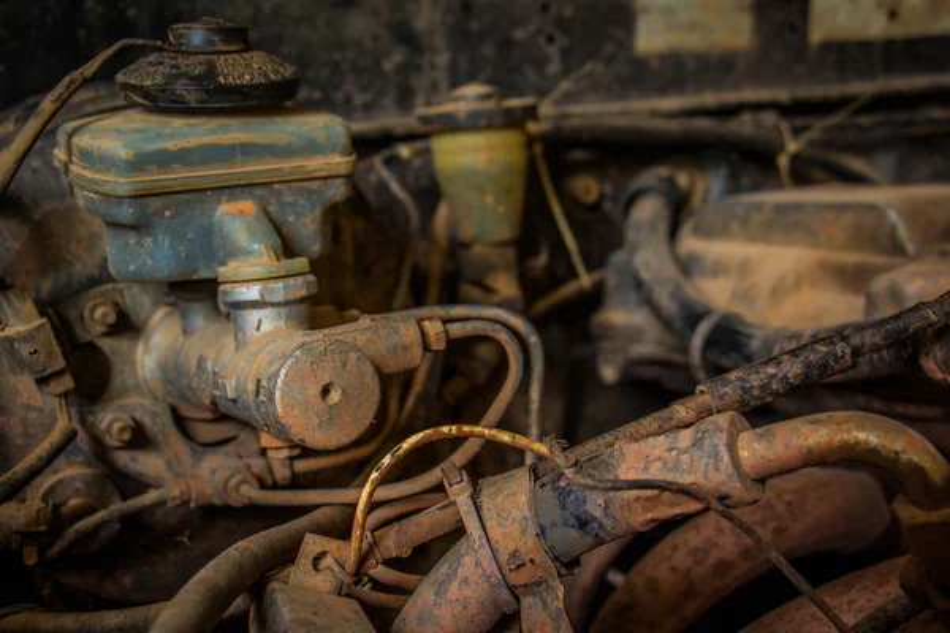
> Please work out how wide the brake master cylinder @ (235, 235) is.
roughly 105 millimetres
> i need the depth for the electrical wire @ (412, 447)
I'd say 551 millimetres.
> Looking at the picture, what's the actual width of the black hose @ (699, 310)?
Maybe 25 millimetres.
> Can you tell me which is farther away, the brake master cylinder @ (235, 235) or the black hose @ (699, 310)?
That would be the black hose.
